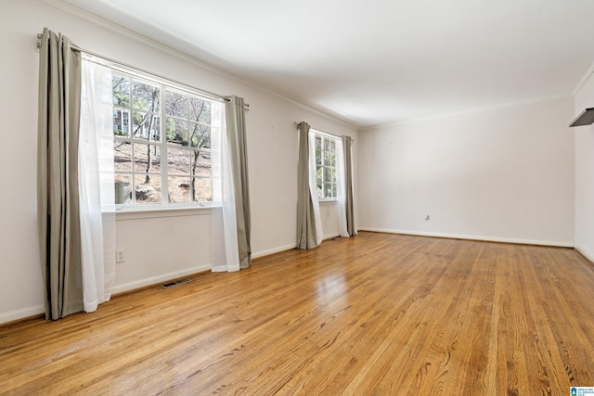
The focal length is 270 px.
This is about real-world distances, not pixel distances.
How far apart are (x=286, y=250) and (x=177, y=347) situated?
9.39ft

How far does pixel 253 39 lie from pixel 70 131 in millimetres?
1913

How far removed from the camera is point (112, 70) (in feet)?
8.29

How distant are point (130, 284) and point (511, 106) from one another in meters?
6.57

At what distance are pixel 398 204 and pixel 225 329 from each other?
17.3 ft

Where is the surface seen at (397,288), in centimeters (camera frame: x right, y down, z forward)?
(102, 92, 268)

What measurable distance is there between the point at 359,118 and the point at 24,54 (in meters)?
5.21

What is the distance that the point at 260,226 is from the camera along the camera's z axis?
406cm

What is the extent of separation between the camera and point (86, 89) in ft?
7.52

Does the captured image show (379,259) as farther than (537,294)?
Yes

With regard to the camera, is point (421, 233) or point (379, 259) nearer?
point (379, 259)

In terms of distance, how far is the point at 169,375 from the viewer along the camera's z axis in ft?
4.66

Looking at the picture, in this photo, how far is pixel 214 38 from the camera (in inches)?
110

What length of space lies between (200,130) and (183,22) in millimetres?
1157

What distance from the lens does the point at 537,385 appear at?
1315 mm

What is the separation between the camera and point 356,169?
22.2ft

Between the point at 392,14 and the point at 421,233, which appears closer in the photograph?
the point at 392,14

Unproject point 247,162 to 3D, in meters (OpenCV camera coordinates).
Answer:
(-0.68, -0.48, 3.64)

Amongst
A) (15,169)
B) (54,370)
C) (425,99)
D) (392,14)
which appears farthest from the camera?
(425,99)

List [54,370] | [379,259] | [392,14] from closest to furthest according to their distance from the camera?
[54,370]
[392,14]
[379,259]

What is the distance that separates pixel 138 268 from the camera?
2707mm

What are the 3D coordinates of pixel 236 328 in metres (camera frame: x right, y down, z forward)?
(-0.44, 0.95, 1.92)

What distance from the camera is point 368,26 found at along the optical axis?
8.46ft
